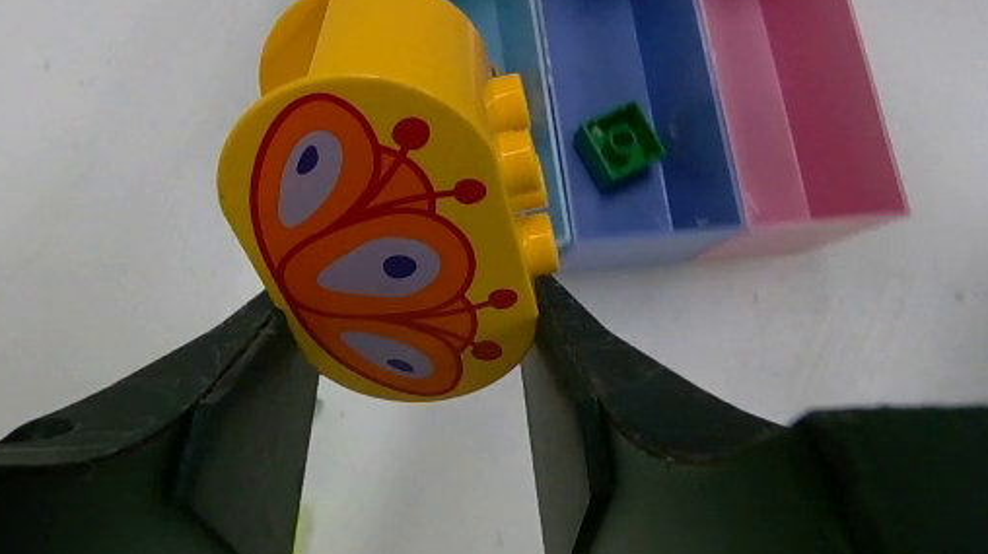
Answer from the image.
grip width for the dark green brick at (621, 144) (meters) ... 0.037
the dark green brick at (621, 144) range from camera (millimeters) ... 380
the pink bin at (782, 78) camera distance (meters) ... 0.405
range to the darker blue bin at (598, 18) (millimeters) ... 411
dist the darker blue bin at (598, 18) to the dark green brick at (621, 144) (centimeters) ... 7.7
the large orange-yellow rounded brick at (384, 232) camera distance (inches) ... 4.1
